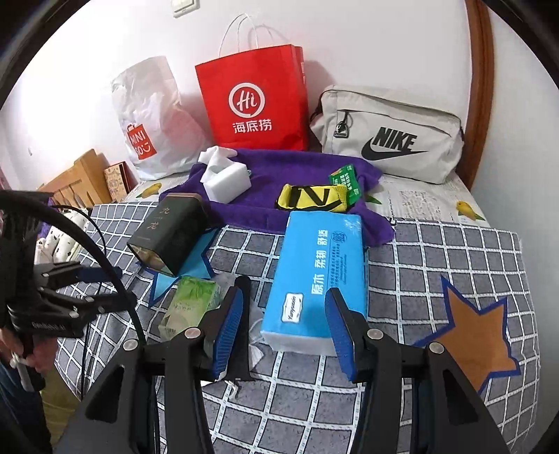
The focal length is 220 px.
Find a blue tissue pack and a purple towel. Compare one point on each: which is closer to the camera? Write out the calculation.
Blue tissue pack: pixel (321, 256), depth ≈ 20.7 cm
Purple towel: pixel (272, 169), depth ≈ 45.4 cm
Comparison: 20.7 < 45.4
Answer: blue tissue pack
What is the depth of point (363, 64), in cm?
38.0
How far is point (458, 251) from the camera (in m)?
0.243
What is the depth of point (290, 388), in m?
0.170
